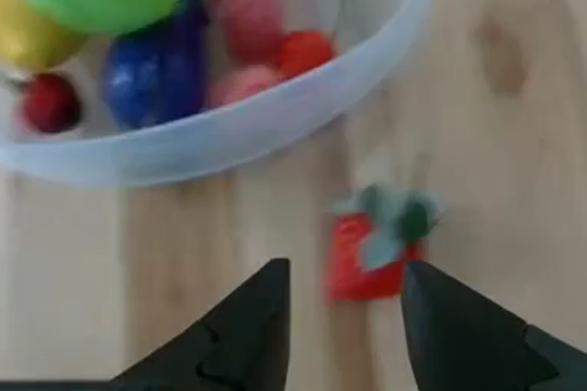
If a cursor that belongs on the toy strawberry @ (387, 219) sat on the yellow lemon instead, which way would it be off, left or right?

Left.

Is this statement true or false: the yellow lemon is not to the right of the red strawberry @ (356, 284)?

True.

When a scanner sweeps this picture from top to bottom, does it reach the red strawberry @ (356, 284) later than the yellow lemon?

Yes.

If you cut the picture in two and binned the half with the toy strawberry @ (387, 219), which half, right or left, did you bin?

Right.

